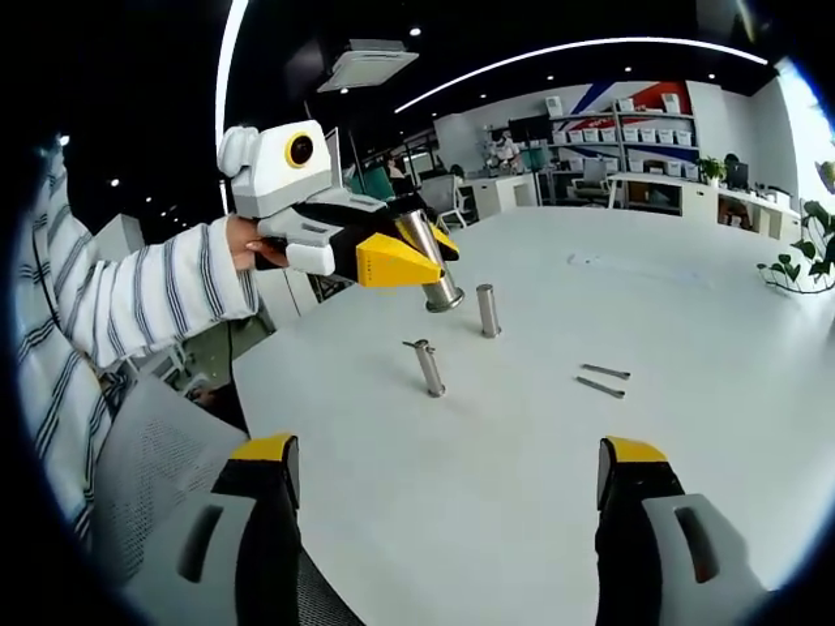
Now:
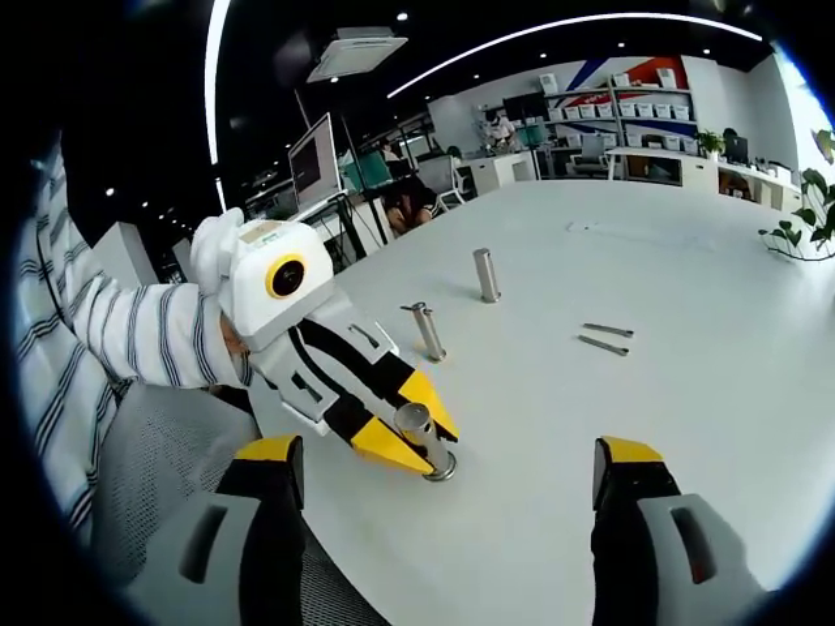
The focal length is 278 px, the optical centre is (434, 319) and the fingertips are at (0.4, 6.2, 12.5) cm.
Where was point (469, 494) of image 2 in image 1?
[466, 516]
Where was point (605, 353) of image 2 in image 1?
[602, 395]
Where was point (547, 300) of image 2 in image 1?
[547, 338]
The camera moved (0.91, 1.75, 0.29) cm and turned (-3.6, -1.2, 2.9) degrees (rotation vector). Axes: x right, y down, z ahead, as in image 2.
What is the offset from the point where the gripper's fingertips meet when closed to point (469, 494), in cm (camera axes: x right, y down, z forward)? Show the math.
In image 1: (466, 516)
Lens distortion: too large to triangulate
Depth by eye ≈ 15.5 cm
Right of the camera ≈ 2.2 cm
Down from the camera ≈ 11.6 cm
Offset = (right, down, depth) − fingertips = (2.2, 11.6, 15.5) − (0.4, 6.2, 12.5) = (1.8, 5.4, 3.0) cm
Is that point where the fingertips would close? no
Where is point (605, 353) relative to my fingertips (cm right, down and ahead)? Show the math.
In image 1: (602, 395)
Lens distortion: too large to triangulate
Depth by eye ≈ 21.4 cm
Right of the camera ≈ 15.3 cm
Down from the camera ≈ 3.1 cm
Offset = (right, down, depth) − fingertips = (15.3, 3.1, 21.4) − (0.4, 6.2, 12.5) = (14.9, -3.1, 8.9) cm
Is that point where the fingertips would close? no
